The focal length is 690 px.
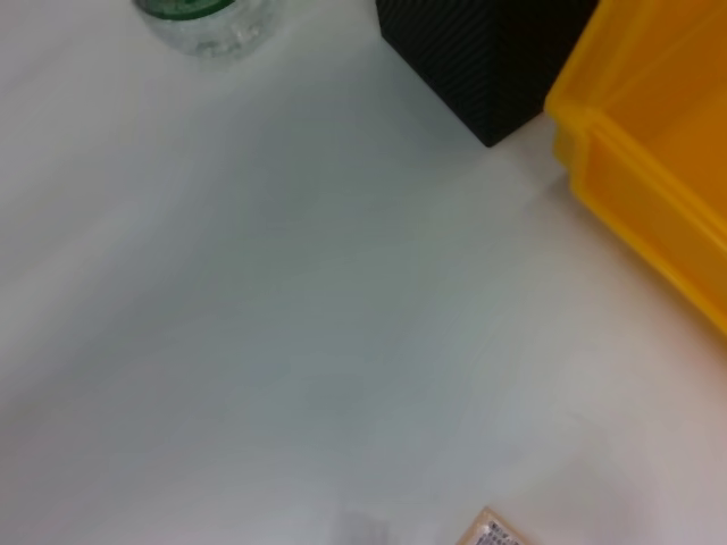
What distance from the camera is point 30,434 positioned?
0.251 m

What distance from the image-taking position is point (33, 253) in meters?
0.276

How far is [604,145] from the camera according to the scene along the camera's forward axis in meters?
0.192

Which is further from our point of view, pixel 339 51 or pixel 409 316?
pixel 339 51

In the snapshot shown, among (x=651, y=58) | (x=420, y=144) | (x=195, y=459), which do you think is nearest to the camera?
(x=651, y=58)

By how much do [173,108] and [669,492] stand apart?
0.235 meters

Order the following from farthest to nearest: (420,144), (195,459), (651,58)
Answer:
1. (420,144)
2. (195,459)
3. (651,58)

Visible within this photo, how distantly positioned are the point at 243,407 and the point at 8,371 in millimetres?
93

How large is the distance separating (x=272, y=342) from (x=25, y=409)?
0.094 metres

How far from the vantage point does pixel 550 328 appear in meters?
0.237

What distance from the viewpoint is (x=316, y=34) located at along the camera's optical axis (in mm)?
293

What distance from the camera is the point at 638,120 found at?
22.5 centimetres

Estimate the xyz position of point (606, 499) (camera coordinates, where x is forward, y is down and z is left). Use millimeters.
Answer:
(217, 70, -74)

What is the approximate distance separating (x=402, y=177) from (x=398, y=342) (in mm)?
65

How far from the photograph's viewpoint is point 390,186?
0.264 m

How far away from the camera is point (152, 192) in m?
0.278

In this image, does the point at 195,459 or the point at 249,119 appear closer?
the point at 195,459

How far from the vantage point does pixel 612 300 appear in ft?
0.780

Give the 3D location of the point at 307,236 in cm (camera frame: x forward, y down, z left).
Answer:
(26.2, -1.4, 2.4)

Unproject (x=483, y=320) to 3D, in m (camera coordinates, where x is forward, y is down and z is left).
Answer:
(0.242, 0.016, -0.039)

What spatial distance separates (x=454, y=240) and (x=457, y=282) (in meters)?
0.016

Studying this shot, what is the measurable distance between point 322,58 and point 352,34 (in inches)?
0.65
